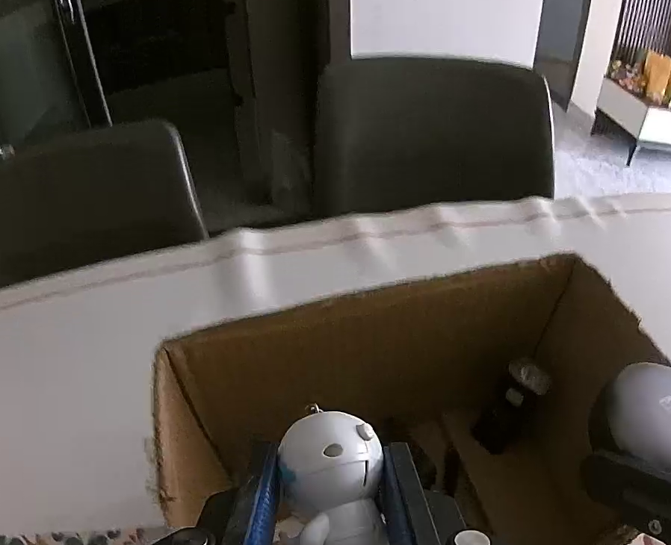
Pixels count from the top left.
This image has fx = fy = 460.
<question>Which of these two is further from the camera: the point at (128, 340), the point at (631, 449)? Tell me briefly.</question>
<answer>The point at (128, 340), by depth.</answer>
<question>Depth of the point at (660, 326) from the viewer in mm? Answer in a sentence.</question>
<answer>I'd estimate 395 millimetres.</answer>
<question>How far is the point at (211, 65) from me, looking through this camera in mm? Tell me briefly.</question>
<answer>2801 millimetres.</answer>
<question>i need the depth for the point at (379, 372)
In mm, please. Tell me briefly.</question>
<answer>Around 253 millimetres.</answer>
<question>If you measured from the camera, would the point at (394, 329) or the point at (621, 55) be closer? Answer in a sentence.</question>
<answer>The point at (394, 329) is nearer.</answer>
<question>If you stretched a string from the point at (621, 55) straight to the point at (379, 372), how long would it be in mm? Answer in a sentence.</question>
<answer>I get 2791 millimetres.</answer>
